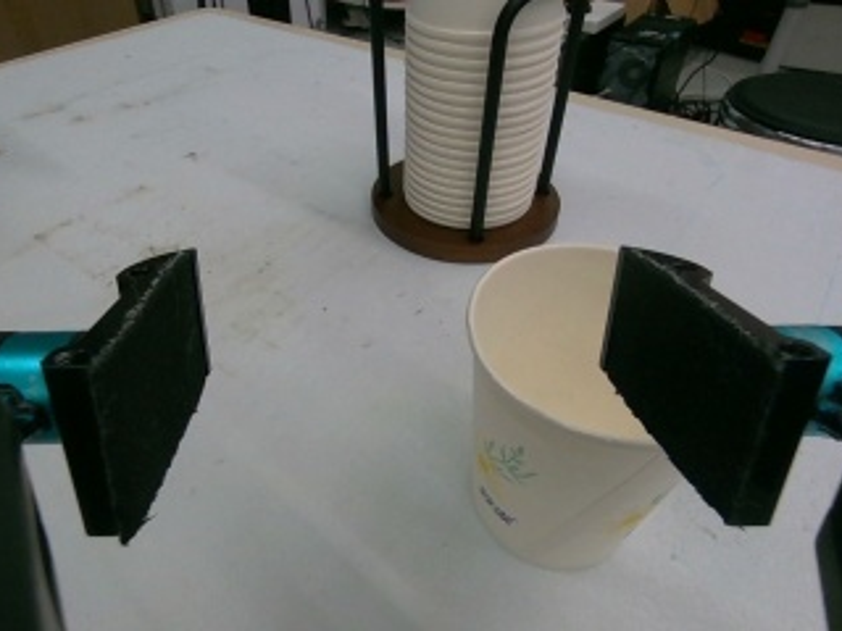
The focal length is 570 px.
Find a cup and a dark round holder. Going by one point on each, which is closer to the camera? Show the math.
Cup: at (574, 474), depth: about 13.6 cm
Dark round holder: at (435, 243), depth: about 29.5 cm
Depths: 13.6 < 29.5
Answer: cup
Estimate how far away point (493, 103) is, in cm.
24.3
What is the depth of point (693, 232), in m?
0.31
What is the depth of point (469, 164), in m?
0.27
